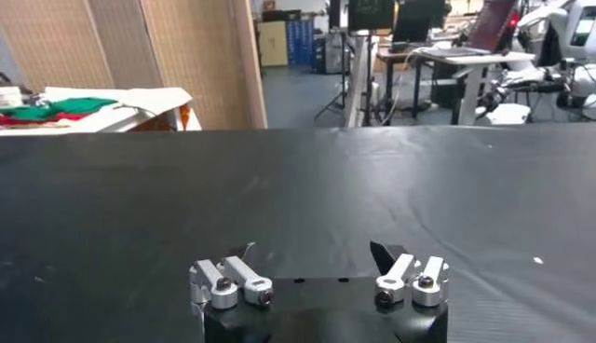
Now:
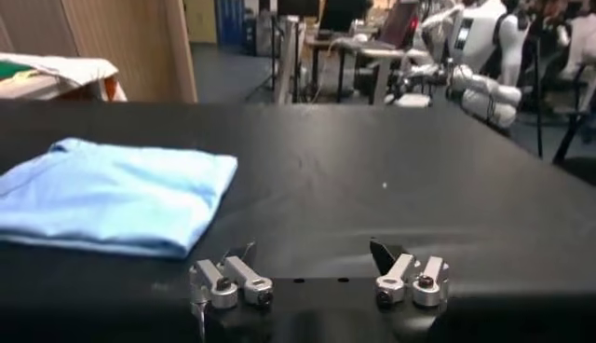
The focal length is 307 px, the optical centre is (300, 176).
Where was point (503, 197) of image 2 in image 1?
out of view
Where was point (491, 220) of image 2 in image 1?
out of view
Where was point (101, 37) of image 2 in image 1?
[181, 68]
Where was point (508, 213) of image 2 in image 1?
out of view
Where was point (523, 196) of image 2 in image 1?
out of view
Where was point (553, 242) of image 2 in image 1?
out of view
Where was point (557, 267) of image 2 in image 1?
out of view
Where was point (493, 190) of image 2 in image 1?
out of view
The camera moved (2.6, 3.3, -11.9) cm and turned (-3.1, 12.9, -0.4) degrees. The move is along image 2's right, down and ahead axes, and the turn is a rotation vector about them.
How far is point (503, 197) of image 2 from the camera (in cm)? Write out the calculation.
In image 1: out of view, so can't triangulate
Estimated depth ≈ 46.3 cm
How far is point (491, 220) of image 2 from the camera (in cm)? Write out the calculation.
In image 1: out of view, so can't triangulate
Estimated depth ≈ 40.8 cm
